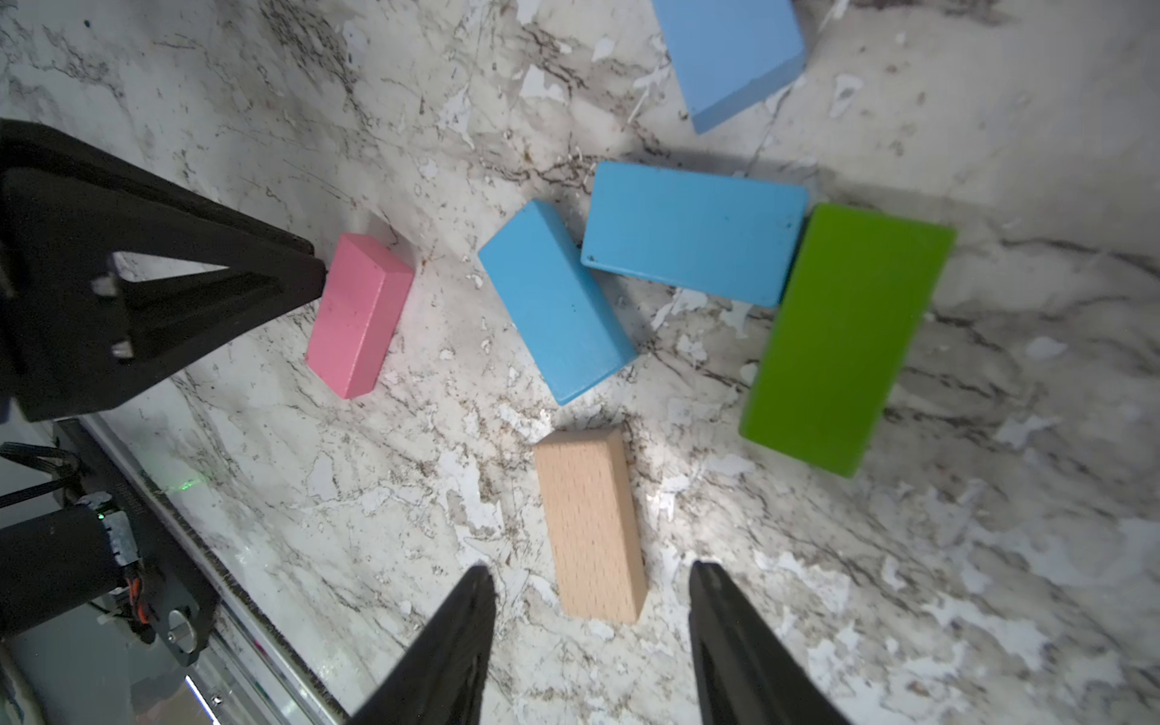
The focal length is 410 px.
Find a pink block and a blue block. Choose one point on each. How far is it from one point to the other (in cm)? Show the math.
Pink block: at (368, 278), depth: about 16.0 cm
Blue block: at (702, 232), depth: about 11.1 cm
Difference across the image: about 11.7 cm
Depth difference = 16.0 - 11.1 = 4.9 cm
Straight-line distance = sqrt(difference across the image^2 + depth difference^2) = sqrt(11.7^2 + 4.9^2) = 12.7 cm
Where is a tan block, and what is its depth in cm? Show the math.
Location: (582, 466)
Opposite edges: (575, 431), (607, 619)
Size in pixels = sqrt((607 - 575)^2 + (619 - 431)^2) = 191 px
Actual size: about 6.2 cm
Depth = focal length * actual size / size in pixels = 410 * 6.2 / 191 = 13.3 cm
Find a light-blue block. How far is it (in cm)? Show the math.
Location: (570, 328)
Opposite edges: (508, 221), (599, 381)
Size in pixels = sqrt((599 - 508)^2 + (381 - 221)^2) = 184 px
Actual size: about 5.7 cm
Depth = focal length * actual size / size in pixels = 410 * 5.7 / 184 = 12.7 cm
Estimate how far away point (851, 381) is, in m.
0.102
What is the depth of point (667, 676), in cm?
15.1
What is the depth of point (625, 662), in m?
0.158
